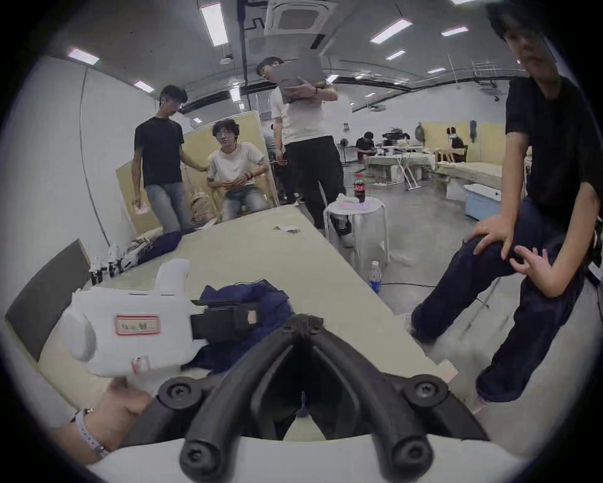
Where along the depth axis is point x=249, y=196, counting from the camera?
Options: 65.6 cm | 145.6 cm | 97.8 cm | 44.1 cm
145.6 cm
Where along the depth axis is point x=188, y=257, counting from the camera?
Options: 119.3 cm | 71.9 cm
71.9 cm
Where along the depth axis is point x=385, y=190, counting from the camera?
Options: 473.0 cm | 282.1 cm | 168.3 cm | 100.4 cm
282.1 cm
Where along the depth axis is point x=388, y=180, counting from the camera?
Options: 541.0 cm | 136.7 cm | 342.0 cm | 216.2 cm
342.0 cm
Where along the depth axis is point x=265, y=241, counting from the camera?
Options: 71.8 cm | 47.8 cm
71.8 cm
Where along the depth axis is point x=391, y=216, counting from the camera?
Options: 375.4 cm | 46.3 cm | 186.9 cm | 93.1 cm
186.9 cm
